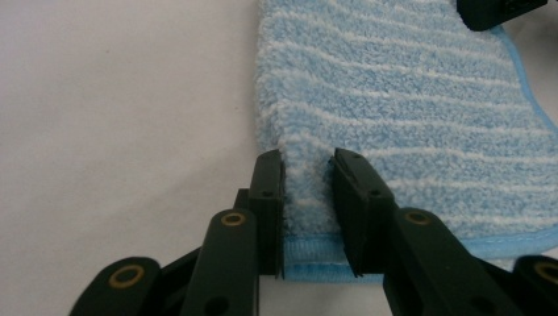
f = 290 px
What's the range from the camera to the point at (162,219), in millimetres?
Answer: 103 mm, roughly.
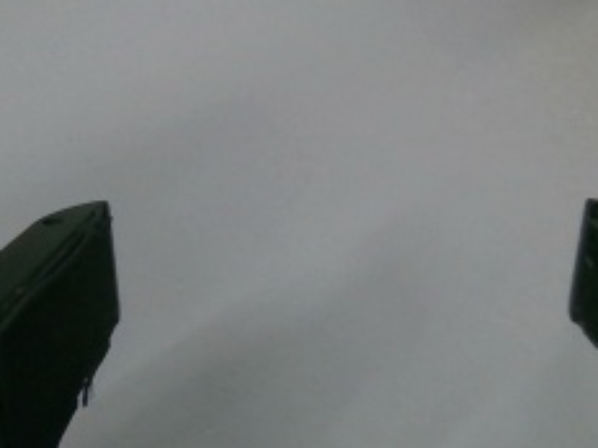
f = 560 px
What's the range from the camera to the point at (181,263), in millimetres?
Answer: 147 mm, roughly.
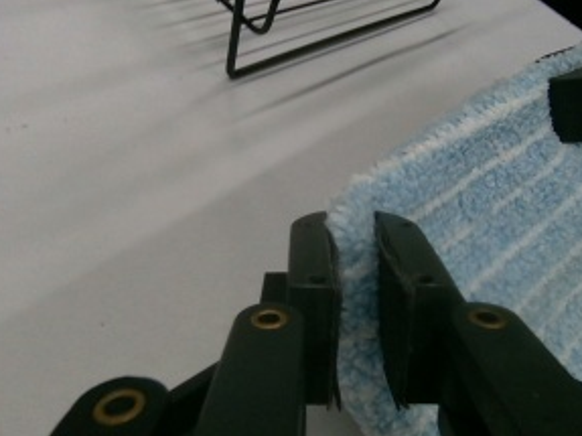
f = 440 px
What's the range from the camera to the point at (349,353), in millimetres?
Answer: 90 mm, roughly.
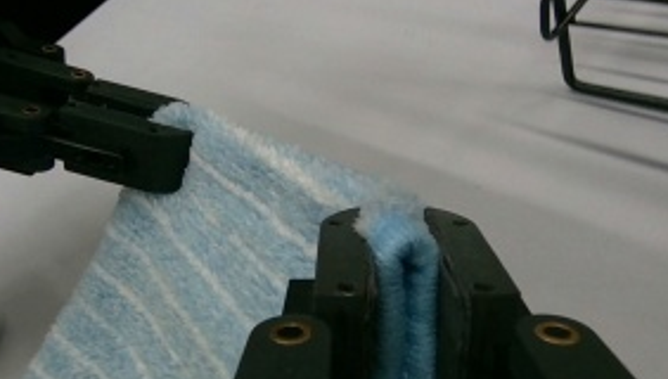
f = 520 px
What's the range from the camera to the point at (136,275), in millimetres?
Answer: 168 mm, roughly.
